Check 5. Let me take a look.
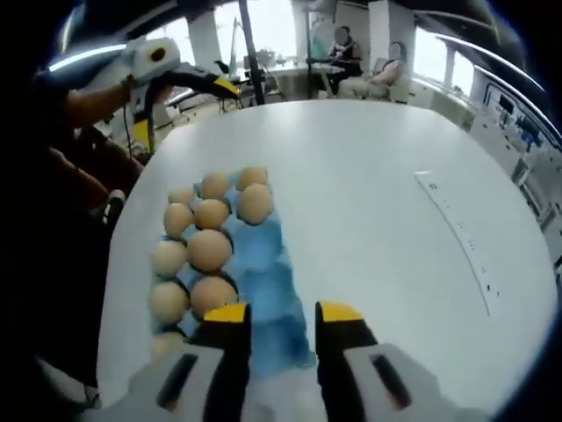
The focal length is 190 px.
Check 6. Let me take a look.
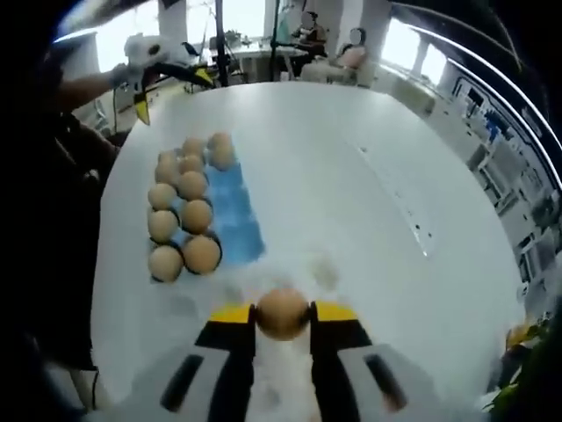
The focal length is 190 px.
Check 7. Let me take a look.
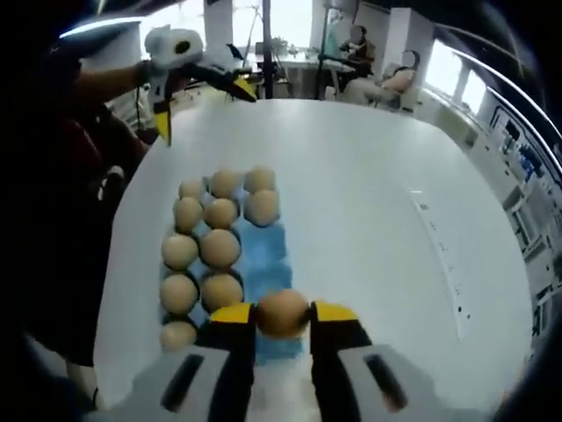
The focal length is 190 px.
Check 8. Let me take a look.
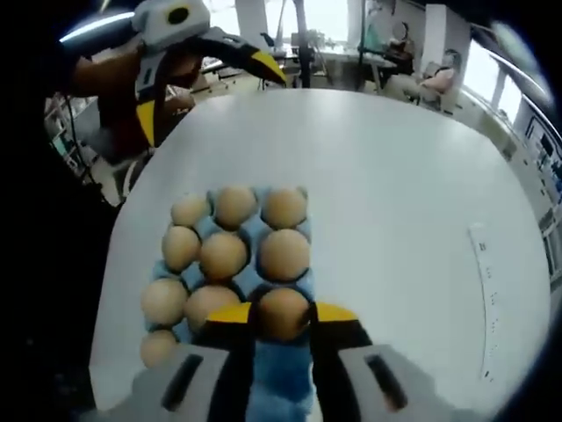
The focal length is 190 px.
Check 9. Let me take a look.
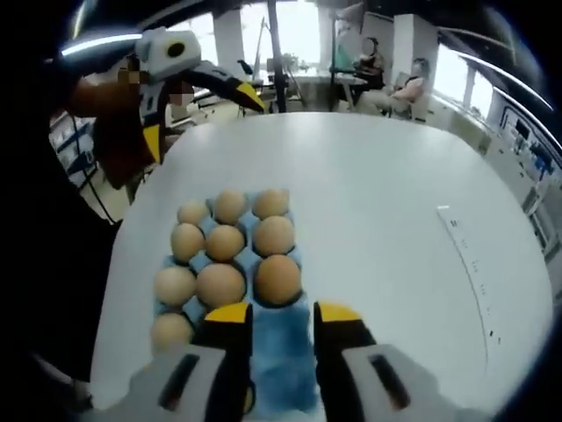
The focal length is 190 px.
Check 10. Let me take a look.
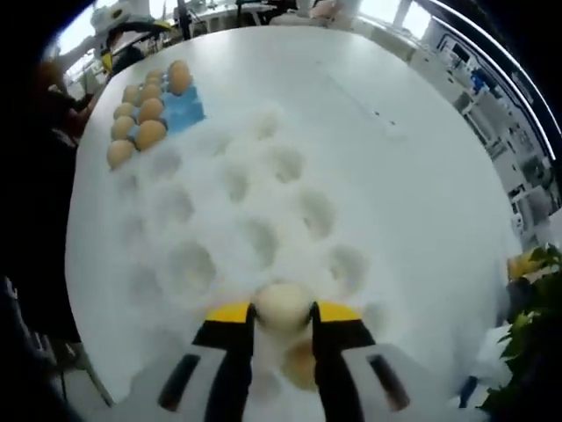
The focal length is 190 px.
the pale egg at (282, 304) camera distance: 10 centimeters.
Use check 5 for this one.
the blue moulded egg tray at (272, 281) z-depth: 15 centimeters.
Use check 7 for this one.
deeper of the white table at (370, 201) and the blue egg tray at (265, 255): The white table.
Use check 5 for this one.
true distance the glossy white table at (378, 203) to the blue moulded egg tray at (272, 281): 17 centimeters.
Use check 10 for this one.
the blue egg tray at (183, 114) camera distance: 18 centimeters.
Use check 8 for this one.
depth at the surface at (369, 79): 151 centimeters.
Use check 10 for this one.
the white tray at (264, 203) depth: 15 centimeters.
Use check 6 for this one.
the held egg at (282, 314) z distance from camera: 10 centimeters.
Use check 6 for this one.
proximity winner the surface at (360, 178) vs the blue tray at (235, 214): The blue tray at (235, 214).
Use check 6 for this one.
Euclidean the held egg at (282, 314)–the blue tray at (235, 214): 15 centimeters.
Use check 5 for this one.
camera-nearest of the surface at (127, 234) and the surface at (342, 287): The surface at (342, 287).
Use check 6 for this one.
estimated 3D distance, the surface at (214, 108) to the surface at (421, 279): 61 centimeters.
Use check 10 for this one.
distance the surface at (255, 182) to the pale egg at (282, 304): 10 centimeters.
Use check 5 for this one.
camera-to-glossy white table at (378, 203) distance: 23 centimeters.
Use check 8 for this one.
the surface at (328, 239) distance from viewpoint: 18 centimeters.
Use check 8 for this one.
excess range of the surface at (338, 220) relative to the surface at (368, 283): 4 centimeters.
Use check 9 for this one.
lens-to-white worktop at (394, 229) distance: 21 centimeters.
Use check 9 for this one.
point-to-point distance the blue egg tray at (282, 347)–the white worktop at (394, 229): 20 centimeters.
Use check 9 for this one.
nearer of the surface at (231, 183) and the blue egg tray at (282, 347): The blue egg tray at (282, 347).
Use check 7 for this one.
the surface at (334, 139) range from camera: 38 centimeters.
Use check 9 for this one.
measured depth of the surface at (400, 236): 21 centimeters.
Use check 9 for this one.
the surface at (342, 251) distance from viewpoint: 20 centimeters.
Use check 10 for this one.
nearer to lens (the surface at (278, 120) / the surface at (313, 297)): The surface at (313, 297).
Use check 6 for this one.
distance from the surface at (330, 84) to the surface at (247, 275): 83 centimeters.
